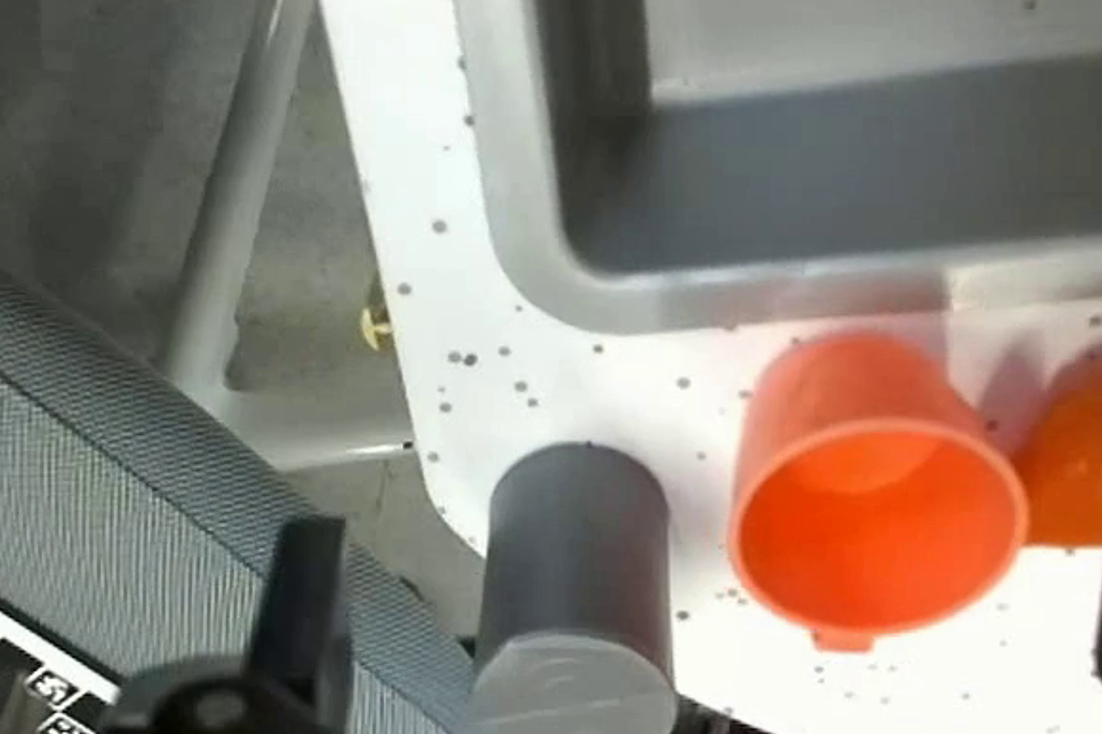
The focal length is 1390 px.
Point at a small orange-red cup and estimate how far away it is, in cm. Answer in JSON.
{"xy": [882, 506], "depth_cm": 31.1}
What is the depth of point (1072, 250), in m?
0.275
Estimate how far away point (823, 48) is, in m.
0.290
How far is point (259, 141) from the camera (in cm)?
76.7
